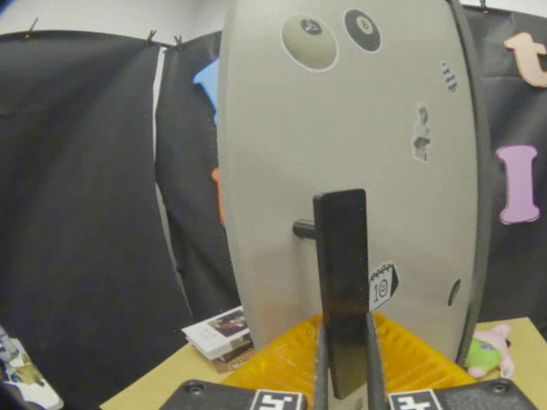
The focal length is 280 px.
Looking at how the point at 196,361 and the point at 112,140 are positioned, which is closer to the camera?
the point at 196,361

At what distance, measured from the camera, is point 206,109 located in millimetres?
1081

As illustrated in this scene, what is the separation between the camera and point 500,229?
28.02 inches

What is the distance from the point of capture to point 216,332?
0.73 m

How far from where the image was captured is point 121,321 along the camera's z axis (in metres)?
0.92

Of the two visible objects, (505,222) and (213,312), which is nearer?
(505,222)

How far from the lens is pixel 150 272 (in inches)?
41.26

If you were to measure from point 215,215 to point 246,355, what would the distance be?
590 millimetres

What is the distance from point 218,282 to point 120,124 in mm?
840

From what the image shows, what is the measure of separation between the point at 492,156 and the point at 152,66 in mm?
1467

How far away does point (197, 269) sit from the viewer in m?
1.13

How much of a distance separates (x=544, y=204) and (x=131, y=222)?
1526 millimetres

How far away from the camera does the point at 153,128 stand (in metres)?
1.16

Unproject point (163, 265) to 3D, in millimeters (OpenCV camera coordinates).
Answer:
(-474, 283, 1096)

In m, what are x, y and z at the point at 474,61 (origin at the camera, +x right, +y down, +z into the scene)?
(0.285, -0.257, 0.290)

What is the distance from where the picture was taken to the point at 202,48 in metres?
1.09

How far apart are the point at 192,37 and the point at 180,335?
1.60 m

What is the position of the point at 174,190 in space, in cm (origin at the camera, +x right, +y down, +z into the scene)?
(-41.9, -6.7, 113.4)

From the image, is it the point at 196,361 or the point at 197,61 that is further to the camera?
the point at 197,61

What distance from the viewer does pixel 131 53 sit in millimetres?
977

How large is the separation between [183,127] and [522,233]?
138.6 centimetres
